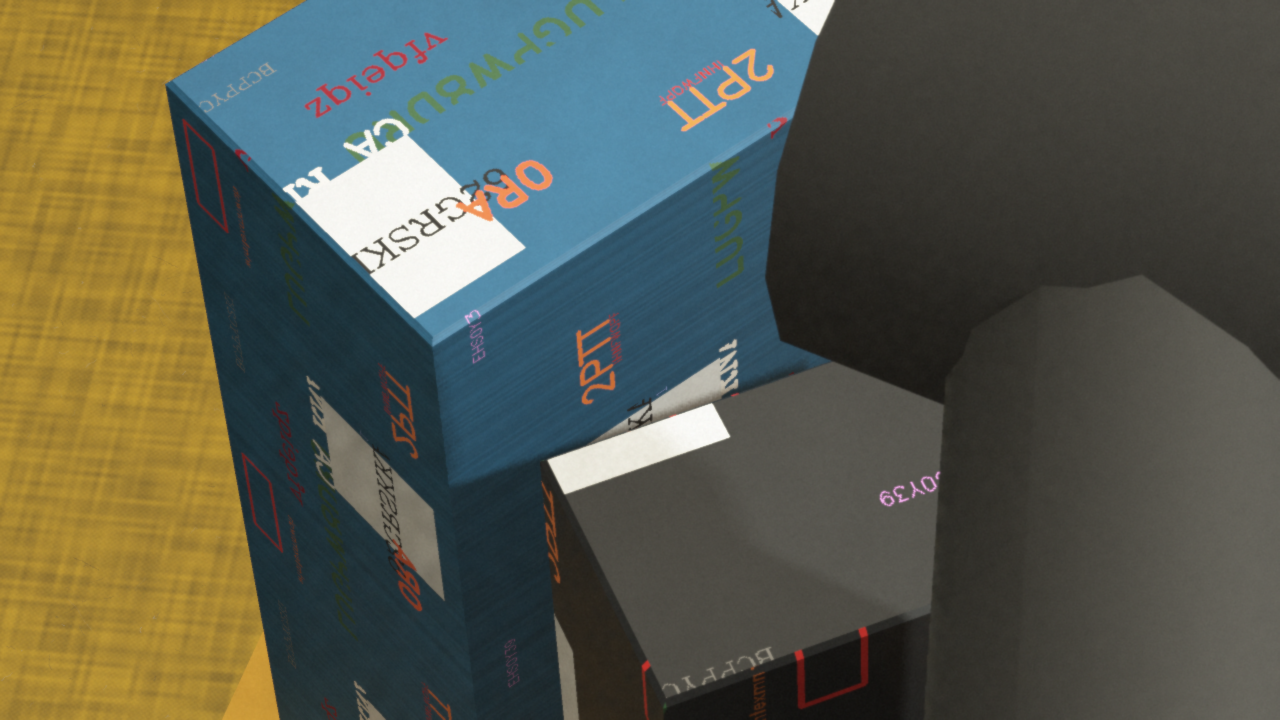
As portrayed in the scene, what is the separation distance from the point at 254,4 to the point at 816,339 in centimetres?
150.0

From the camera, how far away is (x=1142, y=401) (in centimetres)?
41.5

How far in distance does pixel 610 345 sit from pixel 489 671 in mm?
61

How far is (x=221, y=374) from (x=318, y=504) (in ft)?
0.082

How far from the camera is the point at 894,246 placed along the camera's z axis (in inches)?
16.95

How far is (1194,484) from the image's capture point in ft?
1.353

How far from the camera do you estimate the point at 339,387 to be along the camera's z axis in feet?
2.111

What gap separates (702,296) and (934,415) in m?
0.064

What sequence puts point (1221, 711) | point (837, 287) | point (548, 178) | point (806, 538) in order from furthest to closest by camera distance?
point (548, 178) → point (806, 538) → point (837, 287) → point (1221, 711)

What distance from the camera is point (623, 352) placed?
636 millimetres

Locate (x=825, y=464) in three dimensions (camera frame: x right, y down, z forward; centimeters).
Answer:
(2.4, 1.3, 58.2)

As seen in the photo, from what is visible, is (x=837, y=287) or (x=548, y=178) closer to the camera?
(x=837, y=287)

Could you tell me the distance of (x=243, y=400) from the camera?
0.682m

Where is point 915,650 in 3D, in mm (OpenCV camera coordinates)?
(35, 36, 573)

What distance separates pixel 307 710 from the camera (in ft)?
2.433

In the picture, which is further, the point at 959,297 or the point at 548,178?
the point at 548,178

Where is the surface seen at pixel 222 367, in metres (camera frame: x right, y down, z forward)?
(-0.062, 0.001, 0.682)

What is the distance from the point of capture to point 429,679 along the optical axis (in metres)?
0.681

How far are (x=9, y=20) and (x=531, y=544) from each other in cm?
131.2

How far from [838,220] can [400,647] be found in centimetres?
26.4

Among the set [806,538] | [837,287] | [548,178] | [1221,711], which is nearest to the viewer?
[1221,711]

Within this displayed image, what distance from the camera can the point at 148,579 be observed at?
5.718 feet

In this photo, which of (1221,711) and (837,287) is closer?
(1221,711)
